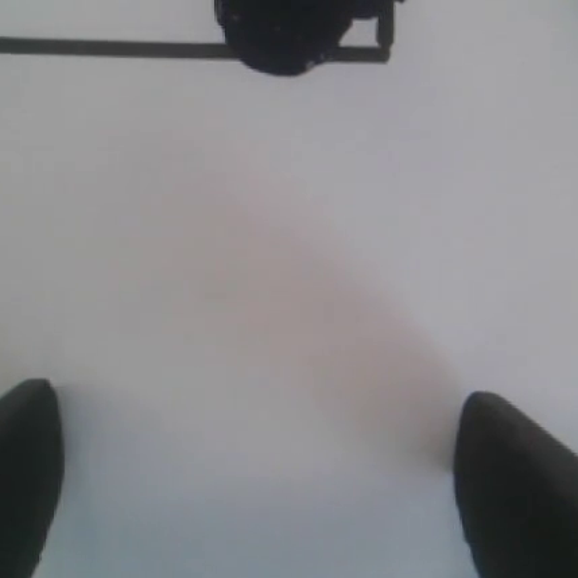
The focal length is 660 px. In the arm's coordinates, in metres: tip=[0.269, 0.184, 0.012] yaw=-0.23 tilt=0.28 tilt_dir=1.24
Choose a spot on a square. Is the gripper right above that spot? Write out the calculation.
Square: at (108, 46)
Where the gripper would land: (263, 465)
Error right in the picture ~ -0.029 m
Error up in the picture ~ 0.076 m
Picture right, in the arm's axes = (cos(yaw), sin(yaw)) = (cos(-0.23), sin(-0.23)) = (0.974, -0.228)
Picture up, in the arm's axes = (-sin(yaw), cos(yaw)) = (0.228, 0.974)
Move = error right * picture right + error up * picture up = -0.029 * (0.974, -0.228) + 0.076 * (0.228, 0.974) = (-0.011, 0.081) m
New position = tip + move = (0.269, 0.184) + (-0.011, 0.081) = (0.258, 0.265) m
Length of the move = sqrt((-0.011)**2 + 0.081**2) = 0.082 m
Lined up (within 0.02 m)? 0.082 >= 0.02, so no
